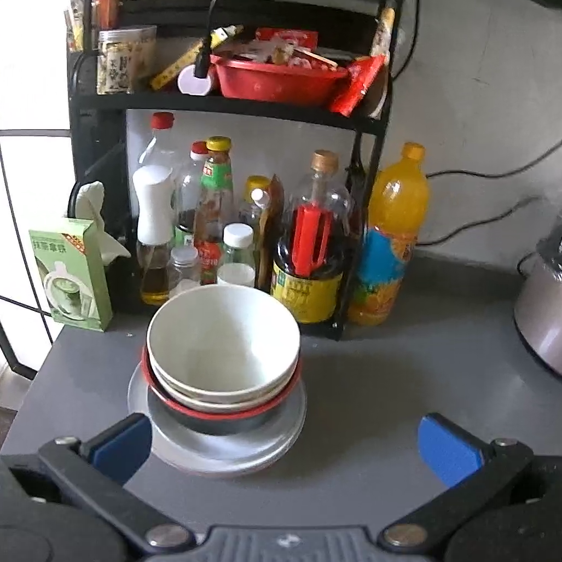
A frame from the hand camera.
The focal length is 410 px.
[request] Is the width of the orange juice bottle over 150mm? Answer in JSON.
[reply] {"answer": false}
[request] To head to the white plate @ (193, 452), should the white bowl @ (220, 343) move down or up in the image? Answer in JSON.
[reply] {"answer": "down"}
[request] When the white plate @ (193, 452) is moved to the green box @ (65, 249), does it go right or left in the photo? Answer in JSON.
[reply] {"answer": "left"}
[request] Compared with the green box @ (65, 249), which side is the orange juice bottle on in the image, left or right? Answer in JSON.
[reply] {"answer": "right"}
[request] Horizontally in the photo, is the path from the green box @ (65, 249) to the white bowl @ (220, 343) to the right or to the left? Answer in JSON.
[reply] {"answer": "right"}
